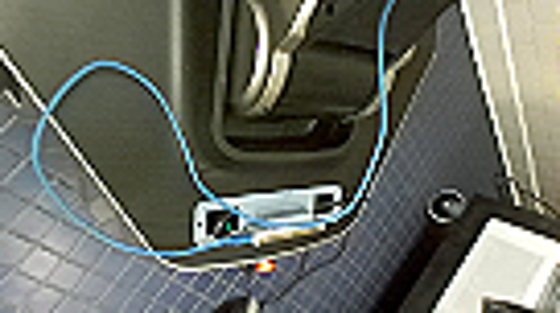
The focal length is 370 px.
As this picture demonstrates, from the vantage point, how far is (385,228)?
3.978ft

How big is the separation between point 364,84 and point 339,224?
0.728 feet

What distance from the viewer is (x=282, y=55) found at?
0.326 meters

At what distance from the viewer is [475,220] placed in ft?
3.820

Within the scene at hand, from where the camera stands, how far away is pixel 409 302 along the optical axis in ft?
3.626

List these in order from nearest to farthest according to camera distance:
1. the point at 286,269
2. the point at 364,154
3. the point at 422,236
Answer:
the point at 364,154 < the point at 286,269 < the point at 422,236

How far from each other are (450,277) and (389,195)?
0.311 m

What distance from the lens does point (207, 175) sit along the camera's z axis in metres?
0.393

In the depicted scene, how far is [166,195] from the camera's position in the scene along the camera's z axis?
0.372 m

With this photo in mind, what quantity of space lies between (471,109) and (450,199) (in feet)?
1.182

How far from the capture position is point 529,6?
105.6 centimetres

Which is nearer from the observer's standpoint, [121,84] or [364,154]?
[121,84]

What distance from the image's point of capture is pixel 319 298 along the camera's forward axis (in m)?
1.088

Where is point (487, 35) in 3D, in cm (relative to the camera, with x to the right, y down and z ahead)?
(69.5, -40.6, 121.4)

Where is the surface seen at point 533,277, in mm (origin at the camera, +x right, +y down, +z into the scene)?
(711, 341, 989)

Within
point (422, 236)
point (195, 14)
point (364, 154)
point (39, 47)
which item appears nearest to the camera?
point (39, 47)

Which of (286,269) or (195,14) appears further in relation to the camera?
(286,269)

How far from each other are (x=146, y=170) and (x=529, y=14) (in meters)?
1.207

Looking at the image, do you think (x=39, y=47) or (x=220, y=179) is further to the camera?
(x=220, y=179)

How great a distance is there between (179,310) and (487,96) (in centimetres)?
133.8

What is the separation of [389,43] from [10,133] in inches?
21.33

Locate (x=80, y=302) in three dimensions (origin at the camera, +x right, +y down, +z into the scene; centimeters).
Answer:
(-35.9, 26.4, 66.8)

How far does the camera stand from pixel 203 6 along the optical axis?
1.155 ft
